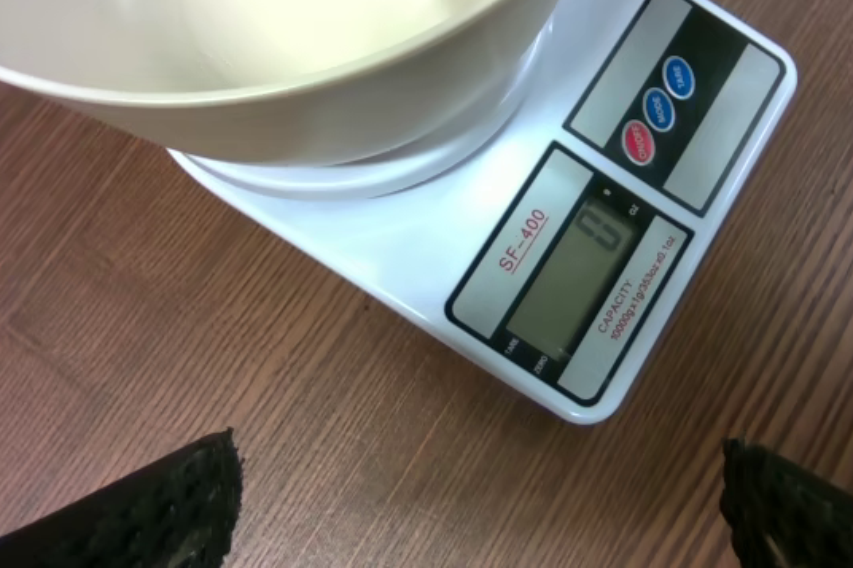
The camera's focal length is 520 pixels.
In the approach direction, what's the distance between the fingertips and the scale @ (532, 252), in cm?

8.1 centimeters

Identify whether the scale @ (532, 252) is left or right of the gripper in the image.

right

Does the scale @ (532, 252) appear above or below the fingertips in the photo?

above

